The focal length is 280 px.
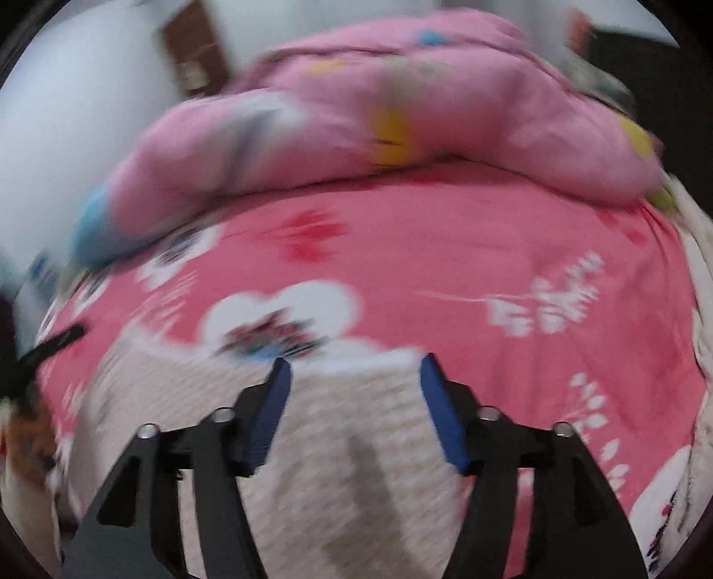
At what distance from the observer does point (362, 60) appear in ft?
1.322

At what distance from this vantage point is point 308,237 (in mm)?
414

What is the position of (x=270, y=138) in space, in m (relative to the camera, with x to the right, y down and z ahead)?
(-0.157, -0.297, 0.448)

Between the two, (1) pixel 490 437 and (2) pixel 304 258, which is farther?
(2) pixel 304 258

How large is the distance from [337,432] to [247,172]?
0.531 metres

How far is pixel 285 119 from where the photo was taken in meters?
0.432

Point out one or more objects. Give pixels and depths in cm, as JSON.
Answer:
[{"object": "bed", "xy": [401, 111], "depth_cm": 37.8}]

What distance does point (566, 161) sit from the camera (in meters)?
0.311

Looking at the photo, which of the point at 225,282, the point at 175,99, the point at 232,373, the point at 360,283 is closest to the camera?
the point at 232,373

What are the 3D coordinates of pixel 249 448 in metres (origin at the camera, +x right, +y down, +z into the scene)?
(-0.029, 0.043, 0.065)

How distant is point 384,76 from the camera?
0.358 metres

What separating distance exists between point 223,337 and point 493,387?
300mm

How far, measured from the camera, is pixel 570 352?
0.647 feet

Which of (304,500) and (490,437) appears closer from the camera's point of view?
(490,437)

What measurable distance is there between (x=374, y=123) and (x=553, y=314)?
0.395 meters

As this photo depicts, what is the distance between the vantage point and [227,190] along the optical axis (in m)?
0.576

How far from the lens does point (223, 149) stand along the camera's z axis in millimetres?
463

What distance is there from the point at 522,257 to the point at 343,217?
0.895 feet
